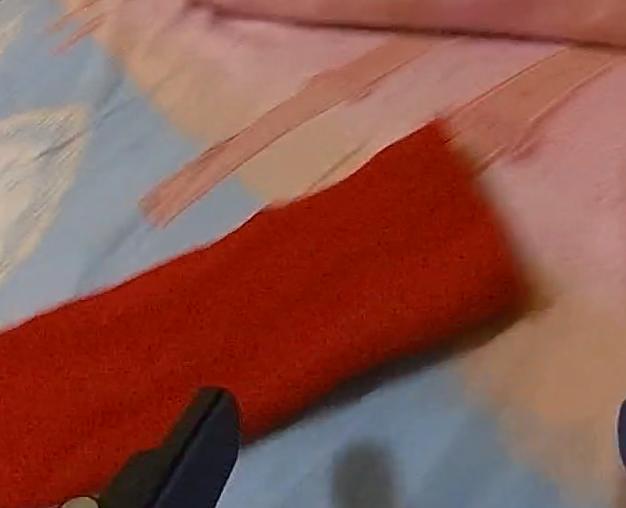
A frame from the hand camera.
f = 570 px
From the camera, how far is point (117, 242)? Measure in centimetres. That's 30.4 cm.
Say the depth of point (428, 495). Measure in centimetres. 14.5 cm or so.
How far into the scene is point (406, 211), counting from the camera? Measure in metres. Estimated at 0.211 m.
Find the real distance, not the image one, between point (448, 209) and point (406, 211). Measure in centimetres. Estimated: 1.6 cm.
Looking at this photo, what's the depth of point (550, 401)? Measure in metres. 0.149 m, roughly.
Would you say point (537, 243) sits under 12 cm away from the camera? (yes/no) No.
